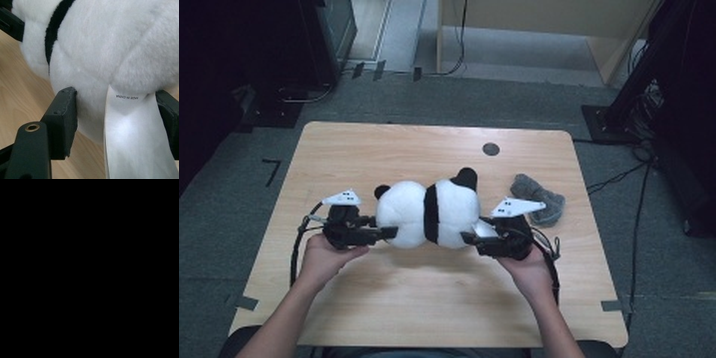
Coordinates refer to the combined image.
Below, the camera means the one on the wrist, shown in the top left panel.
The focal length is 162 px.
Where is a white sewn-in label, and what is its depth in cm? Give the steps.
Location: (134, 137)
Edges: (104, 132), (165, 132)
Apparent size = 165 - 104 = 61 px
Physical size ~ 2.8 cm
Depth = focal length * physical size / apparent size = 162 * 2.8 / 61 = 7.4 cm
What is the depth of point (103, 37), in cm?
9.8
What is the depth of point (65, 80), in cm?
11.0
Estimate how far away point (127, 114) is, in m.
0.082
